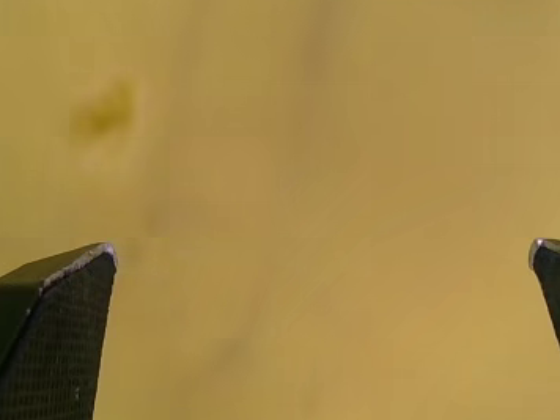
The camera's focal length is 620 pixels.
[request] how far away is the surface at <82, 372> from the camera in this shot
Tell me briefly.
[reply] The surface at <82, 372> sits about 0.086 m away.
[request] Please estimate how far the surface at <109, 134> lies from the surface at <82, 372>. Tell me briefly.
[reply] It's about 0.074 m.
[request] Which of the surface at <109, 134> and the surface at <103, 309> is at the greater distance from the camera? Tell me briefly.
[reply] Looks like the surface at <109, 134>.
